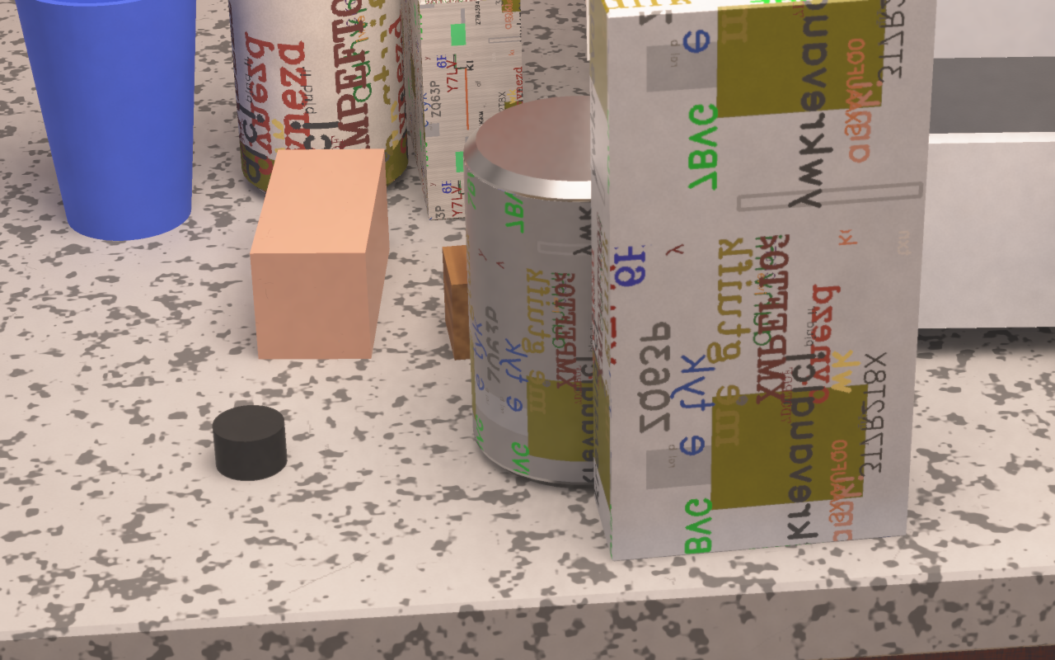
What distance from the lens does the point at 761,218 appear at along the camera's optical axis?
749 mm

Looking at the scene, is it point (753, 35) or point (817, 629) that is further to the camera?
point (817, 629)

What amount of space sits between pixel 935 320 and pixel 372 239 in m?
0.202

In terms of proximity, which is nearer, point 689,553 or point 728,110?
point 728,110

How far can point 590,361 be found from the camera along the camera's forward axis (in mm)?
811

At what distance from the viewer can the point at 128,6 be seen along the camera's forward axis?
3.119 feet

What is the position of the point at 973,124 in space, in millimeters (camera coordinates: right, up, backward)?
(181, 83, -1045)

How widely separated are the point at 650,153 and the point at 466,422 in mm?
173

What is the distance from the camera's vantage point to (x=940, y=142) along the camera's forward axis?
86.8cm

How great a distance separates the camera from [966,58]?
3.628 feet

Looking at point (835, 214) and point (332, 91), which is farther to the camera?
point (332, 91)

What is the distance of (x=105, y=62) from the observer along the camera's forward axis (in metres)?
0.961

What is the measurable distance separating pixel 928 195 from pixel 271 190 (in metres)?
0.240

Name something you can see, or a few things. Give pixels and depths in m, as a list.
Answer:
- block (321, 255): 0.898 m

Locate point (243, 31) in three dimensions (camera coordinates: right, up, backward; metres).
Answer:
(-0.110, 0.116, -1.001)

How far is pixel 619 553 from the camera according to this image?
79.8 cm

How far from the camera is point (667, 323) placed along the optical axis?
2.499 feet

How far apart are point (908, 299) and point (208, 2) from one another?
0.552 meters
